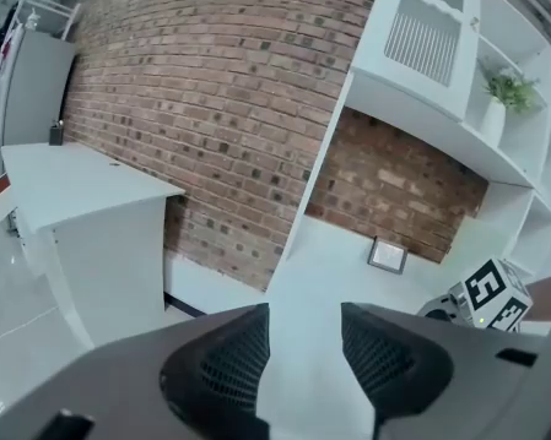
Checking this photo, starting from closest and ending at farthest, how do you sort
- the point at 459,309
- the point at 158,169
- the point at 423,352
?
the point at 423,352, the point at 459,309, the point at 158,169

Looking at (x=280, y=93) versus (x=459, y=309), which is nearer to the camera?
(x=459, y=309)

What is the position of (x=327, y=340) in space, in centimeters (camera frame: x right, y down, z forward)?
(8.6, 21.8, 29.3)

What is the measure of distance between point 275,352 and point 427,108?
60.3 centimetres

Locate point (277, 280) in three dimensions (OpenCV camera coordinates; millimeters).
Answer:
(4, 140, 425)

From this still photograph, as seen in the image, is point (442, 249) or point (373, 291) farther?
point (442, 249)

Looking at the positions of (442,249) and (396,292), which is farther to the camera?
(442,249)

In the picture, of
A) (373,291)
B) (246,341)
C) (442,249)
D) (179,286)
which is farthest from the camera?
(179,286)

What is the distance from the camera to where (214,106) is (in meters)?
0.73

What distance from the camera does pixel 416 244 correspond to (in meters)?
0.69

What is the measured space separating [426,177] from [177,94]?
1.20 meters

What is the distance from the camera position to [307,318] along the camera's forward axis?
1.100ft

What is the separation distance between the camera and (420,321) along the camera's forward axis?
5.6 centimetres

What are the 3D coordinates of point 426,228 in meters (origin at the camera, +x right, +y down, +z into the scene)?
(0.665, 0.046, 0.661)

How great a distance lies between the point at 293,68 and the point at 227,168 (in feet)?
1.66

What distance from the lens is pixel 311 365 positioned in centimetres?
23.8

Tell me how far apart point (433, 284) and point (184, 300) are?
4.320ft

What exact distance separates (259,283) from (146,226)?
583 mm

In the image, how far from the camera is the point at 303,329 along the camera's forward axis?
1.009 feet

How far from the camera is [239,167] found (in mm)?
782

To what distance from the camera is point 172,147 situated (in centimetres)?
83.2

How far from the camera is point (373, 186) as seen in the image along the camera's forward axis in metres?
0.67

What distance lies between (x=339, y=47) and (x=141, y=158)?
3.601 feet
